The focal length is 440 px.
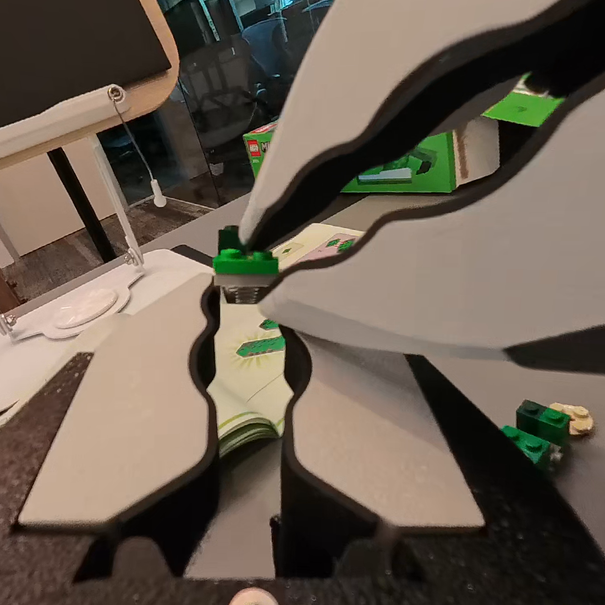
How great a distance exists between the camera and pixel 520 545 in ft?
0.211

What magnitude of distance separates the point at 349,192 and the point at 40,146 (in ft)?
1.008

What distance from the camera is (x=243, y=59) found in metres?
3.632

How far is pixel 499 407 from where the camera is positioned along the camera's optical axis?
0.691ft

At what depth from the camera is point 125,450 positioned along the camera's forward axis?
0.070 meters

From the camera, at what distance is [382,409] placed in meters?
0.084

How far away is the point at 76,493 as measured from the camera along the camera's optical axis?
62 millimetres

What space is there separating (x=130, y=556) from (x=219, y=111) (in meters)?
3.543

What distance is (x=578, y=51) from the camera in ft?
0.238

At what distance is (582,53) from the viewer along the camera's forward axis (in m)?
0.073

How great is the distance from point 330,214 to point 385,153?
1.254ft

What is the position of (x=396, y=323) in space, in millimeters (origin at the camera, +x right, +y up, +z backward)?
(15, -4, -76)

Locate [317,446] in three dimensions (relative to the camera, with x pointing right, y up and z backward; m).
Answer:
(0.002, -0.024, -0.075)

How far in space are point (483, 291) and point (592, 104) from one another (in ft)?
0.082

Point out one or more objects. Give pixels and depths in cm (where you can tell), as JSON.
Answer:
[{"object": "open instruction booklet", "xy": [252, 399]}, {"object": "white stand", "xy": [64, 313], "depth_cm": 39.2}, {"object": "small lego assembly", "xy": [245, 266], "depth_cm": 10.8}, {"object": "green box", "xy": [407, 164]}]
